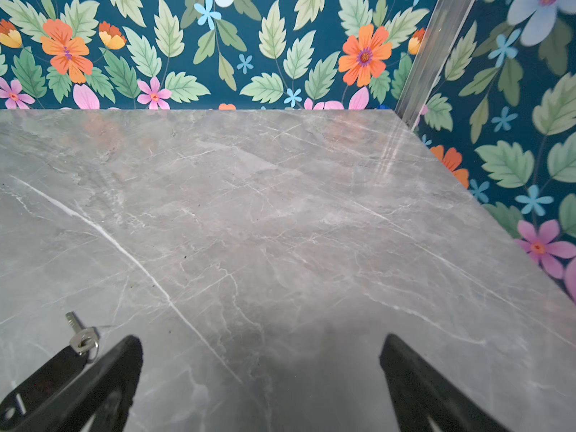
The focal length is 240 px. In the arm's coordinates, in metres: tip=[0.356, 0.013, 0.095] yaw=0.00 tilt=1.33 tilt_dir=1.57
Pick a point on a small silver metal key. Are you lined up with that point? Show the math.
Small silver metal key: at (86, 338)
Where the gripper would land if lowered vertically: (254, 403)
Gap right in the image ≈ -0.115 m
Gap up in the image ≈ 0.033 m
Image right, in the arm's axes = (cos(yaw), sin(yaw)) = (cos(0.00), sin(0.00)) = (1.000, 0.000)
Image up, in the arm's axes = (-sin(yaw), cos(yaw)) = (0.000, 1.000)
Move = gap right × image right + gap up × image up = -0.115 × (1.000, 0.000) + 0.033 × (0.000, 1.000) = (-0.115, 0.033) m
New position = tip + move = (0.356, 0.013) + (-0.115, 0.033) = (0.241, 0.046) m
Distance to move = √((-0.115)² + 0.033²) = 0.120 m
Lined up (within 0.02 m)? 0.120 ≥ 0.02, so no
